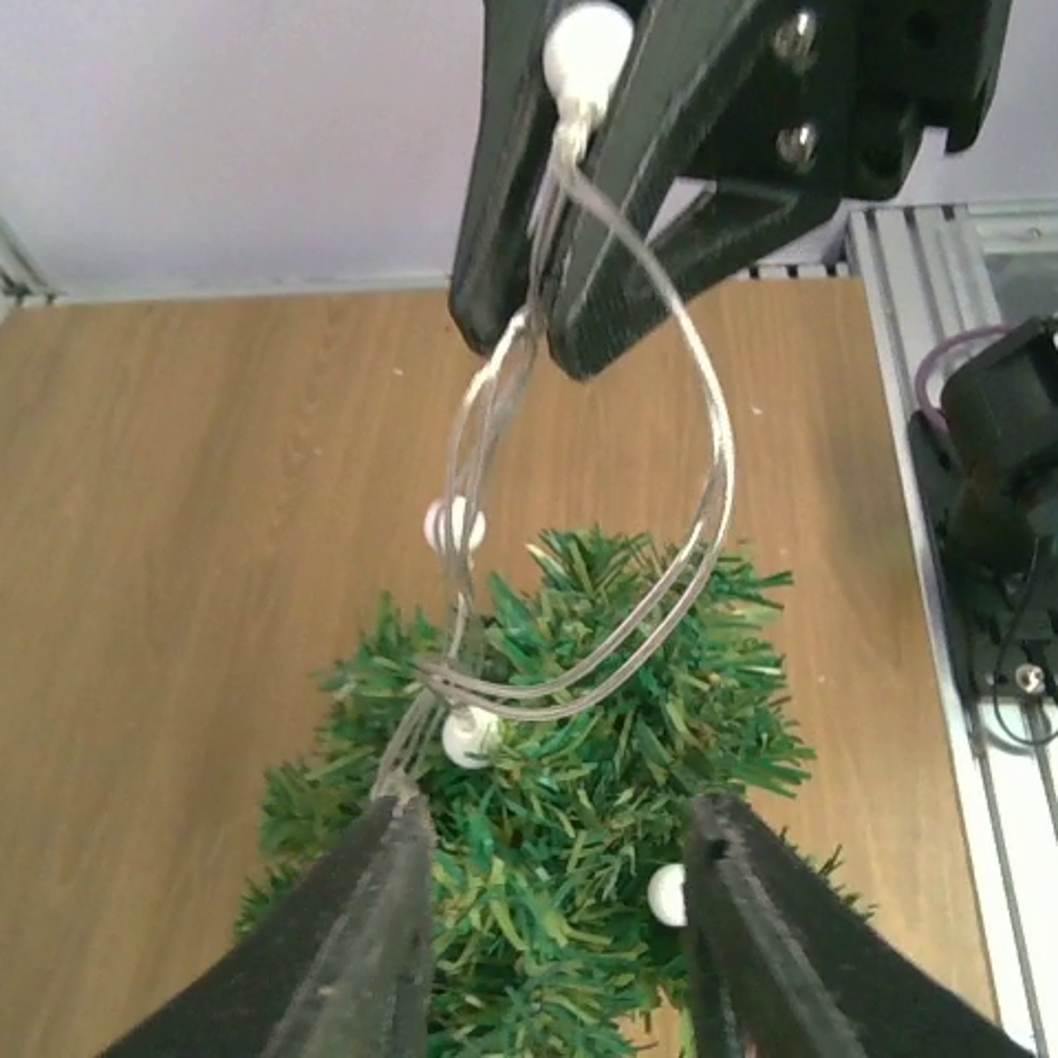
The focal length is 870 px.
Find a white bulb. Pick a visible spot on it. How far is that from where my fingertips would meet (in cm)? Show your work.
Where the fingertips would meet: pixel (554, 848), depth: about 9.5 cm
White bulb: pixel (470, 728), depth: about 20.1 cm
Forward = object depth - fingertip depth = 20.1 - 9.5 = 10.6 cm
Right of the fingertips: about -1.9 cm
Down from the fingertips: about 1.0 cm
Straight-line distance = sqrt(forward^2 + right^2 + down^2) = sqrt(10.6^2 + (-1.9)^2 + 1.0^2) = 10.8 cm
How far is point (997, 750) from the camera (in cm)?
45.3
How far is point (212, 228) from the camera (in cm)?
73.1
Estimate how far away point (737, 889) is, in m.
0.074
